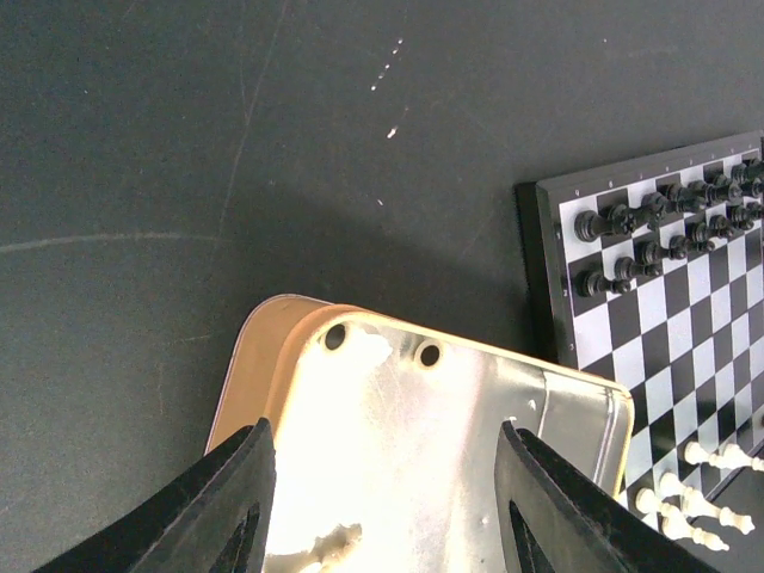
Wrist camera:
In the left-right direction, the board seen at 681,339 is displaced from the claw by 20.5 centimetres right.
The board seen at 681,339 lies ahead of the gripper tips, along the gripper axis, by 21.0 centimetres.
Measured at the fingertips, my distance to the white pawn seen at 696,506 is 35.6 centimetres.
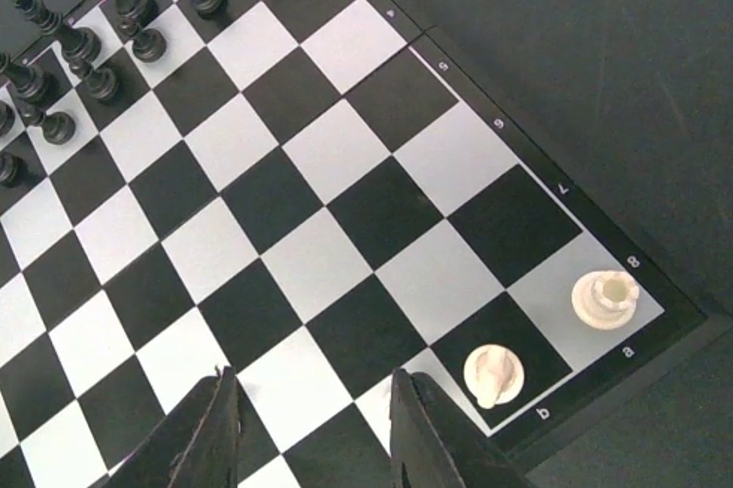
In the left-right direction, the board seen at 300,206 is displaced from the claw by 0.4 centimetres left.
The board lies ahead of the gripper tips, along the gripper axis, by 12.9 centimetres.
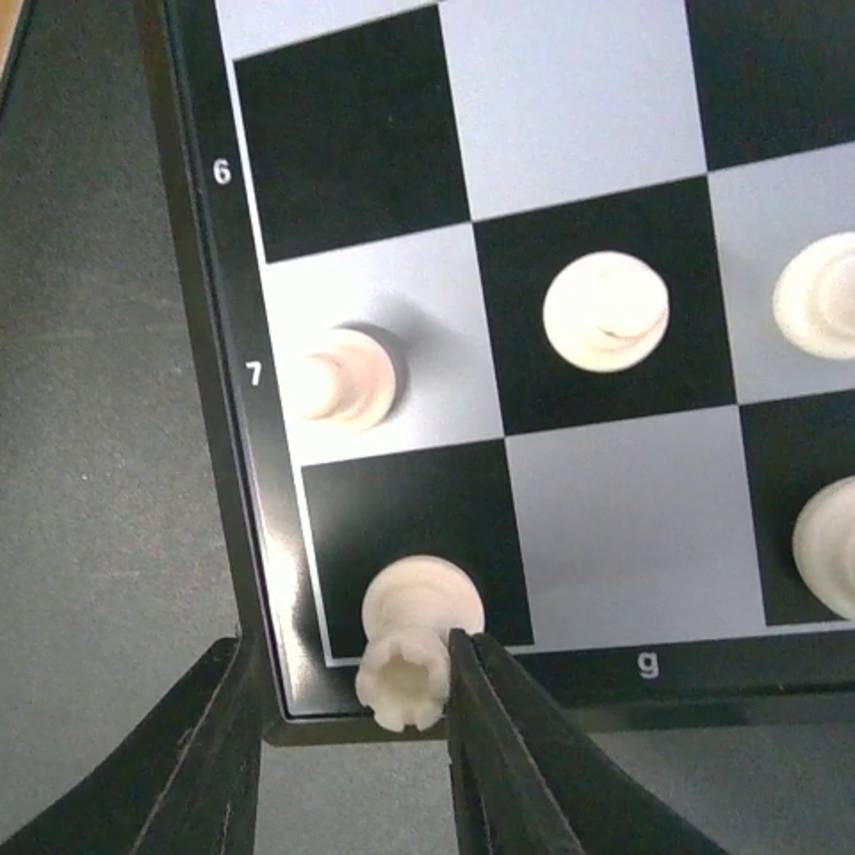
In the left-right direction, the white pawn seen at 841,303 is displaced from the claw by 6.0 centimetres right.
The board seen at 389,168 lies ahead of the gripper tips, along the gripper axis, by 3.7 centimetres.
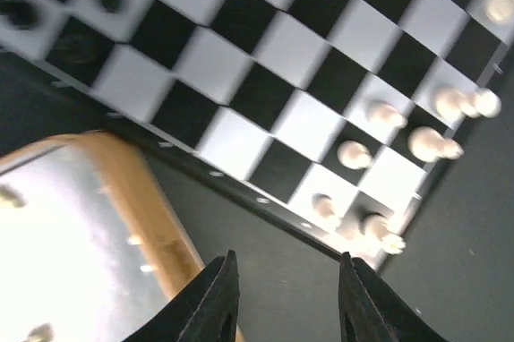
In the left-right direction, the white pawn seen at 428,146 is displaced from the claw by 8.0 centimetres right.
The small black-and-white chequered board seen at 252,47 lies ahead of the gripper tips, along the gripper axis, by 13.3 centimetres.
